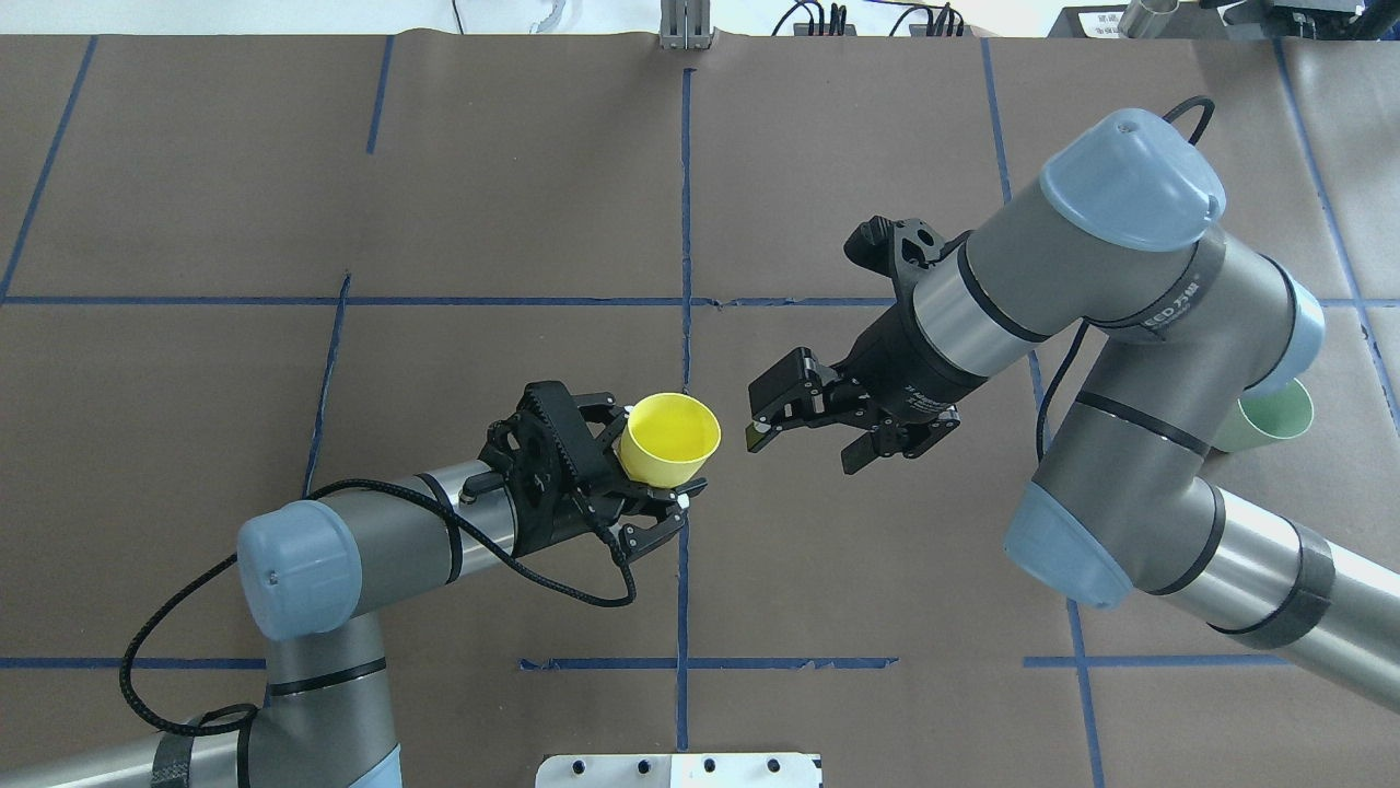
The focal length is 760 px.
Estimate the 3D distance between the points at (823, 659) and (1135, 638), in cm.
31.5
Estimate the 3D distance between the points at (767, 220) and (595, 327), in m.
0.250
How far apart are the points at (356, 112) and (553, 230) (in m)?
0.316
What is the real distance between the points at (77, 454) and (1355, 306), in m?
1.455
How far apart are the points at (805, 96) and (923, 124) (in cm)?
15.7
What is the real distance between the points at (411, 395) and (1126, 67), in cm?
101.1
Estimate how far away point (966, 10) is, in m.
1.171
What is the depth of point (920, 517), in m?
0.811
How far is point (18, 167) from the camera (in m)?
0.949
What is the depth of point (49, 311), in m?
0.888
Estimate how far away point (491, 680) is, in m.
0.747
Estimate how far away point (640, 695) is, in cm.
74.3
